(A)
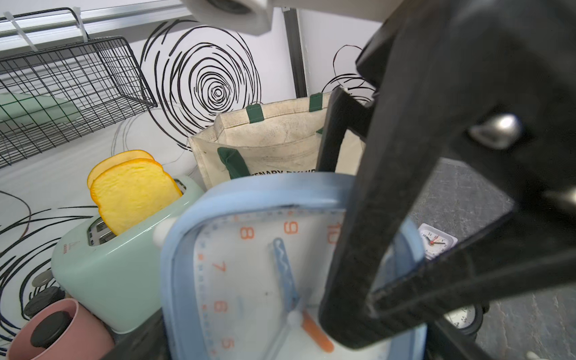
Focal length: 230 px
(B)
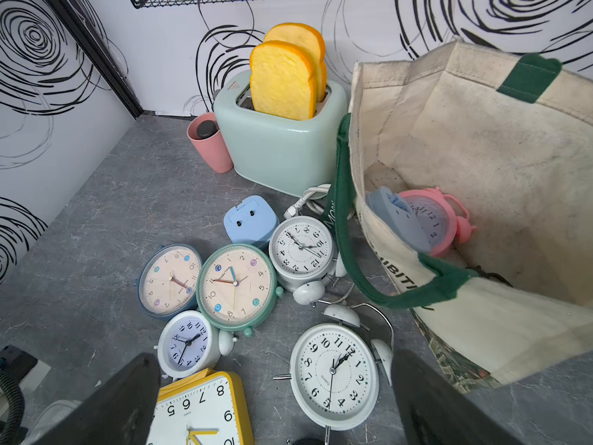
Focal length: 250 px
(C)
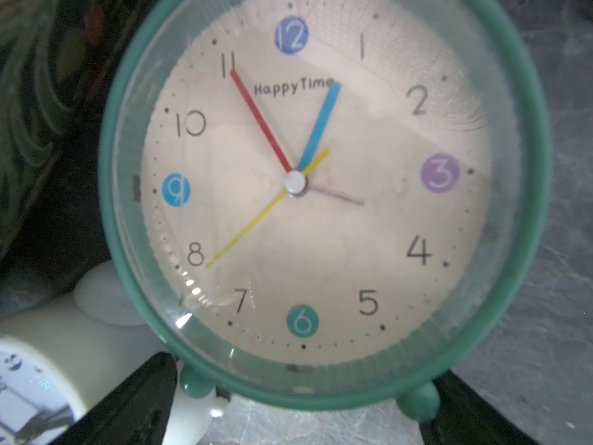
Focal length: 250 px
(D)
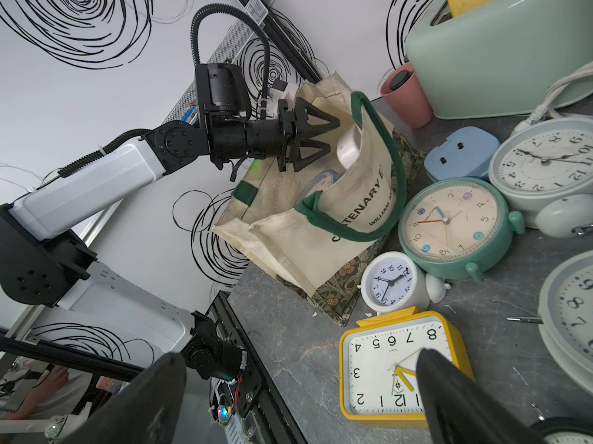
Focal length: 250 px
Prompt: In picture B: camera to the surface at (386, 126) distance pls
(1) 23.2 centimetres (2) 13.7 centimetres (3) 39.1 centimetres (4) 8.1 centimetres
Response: (3) 39.1 centimetres

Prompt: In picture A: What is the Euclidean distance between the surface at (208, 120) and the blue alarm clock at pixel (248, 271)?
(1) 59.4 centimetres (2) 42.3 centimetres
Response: (1) 59.4 centimetres

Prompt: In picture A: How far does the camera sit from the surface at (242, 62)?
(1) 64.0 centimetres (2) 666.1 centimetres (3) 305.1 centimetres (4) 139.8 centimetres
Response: (1) 64.0 centimetres

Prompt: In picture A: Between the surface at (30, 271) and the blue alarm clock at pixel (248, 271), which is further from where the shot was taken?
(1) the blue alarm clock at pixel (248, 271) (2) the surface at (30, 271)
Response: (2) the surface at (30, 271)

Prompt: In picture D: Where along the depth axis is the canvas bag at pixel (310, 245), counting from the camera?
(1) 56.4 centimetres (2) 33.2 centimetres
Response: (2) 33.2 centimetres

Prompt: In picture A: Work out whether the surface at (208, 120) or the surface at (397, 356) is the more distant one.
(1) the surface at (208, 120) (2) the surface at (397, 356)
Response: (1) the surface at (208, 120)

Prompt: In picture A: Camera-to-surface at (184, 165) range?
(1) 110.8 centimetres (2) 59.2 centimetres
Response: (2) 59.2 centimetres

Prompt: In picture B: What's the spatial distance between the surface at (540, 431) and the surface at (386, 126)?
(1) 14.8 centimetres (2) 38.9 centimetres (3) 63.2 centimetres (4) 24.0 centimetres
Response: (2) 38.9 centimetres

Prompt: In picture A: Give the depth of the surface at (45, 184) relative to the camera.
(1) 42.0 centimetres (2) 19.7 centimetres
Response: (1) 42.0 centimetres

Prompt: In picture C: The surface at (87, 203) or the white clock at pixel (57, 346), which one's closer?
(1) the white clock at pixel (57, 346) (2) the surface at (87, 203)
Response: (1) the white clock at pixel (57, 346)

